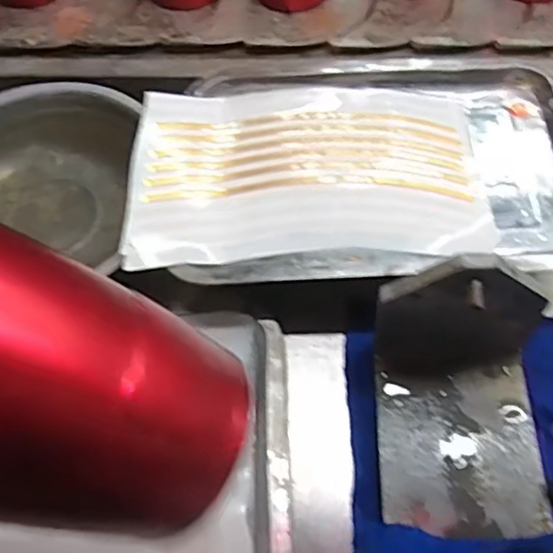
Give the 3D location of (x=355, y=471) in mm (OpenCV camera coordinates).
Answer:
(51, 121, 381)

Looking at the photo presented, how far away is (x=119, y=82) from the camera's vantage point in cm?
49.9

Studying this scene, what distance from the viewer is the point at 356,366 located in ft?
1.34

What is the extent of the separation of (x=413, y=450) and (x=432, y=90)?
28.0 cm

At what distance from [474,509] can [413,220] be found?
0.617ft

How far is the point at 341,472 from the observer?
0.39 metres

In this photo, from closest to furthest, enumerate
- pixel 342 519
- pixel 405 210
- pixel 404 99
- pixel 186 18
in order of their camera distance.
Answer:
pixel 342 519 → pixel 405 210 → pixel 404 99 → pixel 186 18

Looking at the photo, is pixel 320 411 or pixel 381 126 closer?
pixel 320 411

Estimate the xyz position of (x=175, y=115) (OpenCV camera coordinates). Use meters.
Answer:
(-0.074, -0.122, 0.452)

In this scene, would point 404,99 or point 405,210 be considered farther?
point 404,99

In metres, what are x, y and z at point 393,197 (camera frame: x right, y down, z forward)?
(0.086, -0.058, 0.425)

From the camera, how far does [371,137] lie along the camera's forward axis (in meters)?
0.45

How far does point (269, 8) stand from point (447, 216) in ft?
0.95

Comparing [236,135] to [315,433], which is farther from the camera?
[236,135]

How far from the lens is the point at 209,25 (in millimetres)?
551

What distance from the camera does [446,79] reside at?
474 millimetres

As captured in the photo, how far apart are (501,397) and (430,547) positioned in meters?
0.11

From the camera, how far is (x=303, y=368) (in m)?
0.42

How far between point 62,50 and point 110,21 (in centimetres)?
5.5

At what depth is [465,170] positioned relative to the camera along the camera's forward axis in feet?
1.42

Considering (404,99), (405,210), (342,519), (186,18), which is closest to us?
(342,519)

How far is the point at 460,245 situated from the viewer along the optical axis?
0.40 meters

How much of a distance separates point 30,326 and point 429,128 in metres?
0.35
